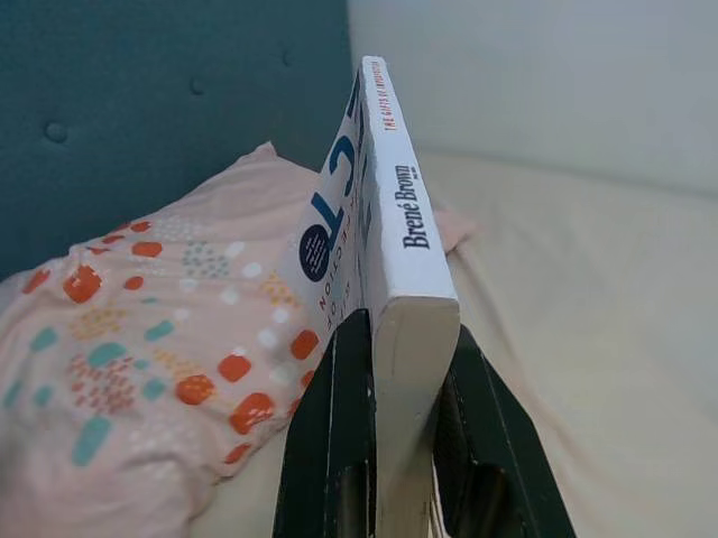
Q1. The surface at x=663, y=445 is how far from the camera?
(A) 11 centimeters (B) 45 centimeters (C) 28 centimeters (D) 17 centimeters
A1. (B) 45 centimeters

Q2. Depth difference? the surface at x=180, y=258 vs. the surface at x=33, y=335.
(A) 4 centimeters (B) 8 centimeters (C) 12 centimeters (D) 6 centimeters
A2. (B) 8 centimeters

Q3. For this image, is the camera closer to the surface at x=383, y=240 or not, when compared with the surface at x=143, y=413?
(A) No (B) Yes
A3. (B) Yes

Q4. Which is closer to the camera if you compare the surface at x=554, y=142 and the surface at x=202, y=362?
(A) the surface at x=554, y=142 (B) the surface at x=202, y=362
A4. (B) the surface at x=202, y=362

